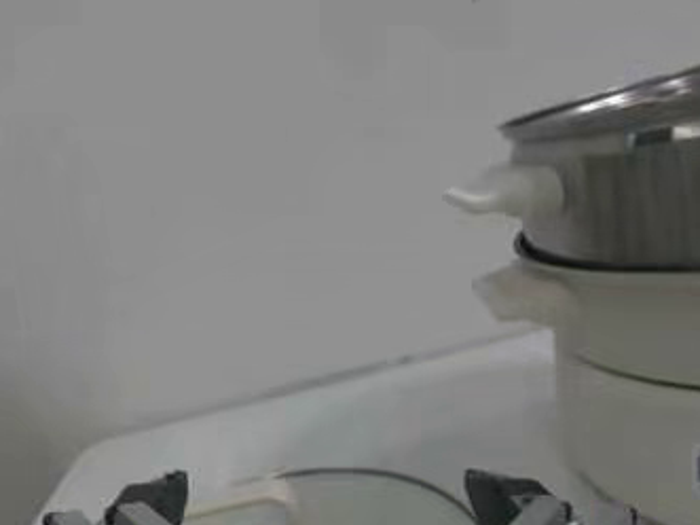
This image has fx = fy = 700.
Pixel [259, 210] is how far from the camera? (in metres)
0.691 m
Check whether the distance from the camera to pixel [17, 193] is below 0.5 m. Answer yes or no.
no
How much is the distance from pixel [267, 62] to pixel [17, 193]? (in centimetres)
27.6 cm
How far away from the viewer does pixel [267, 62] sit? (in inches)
26.3 in
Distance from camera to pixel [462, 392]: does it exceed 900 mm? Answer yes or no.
no
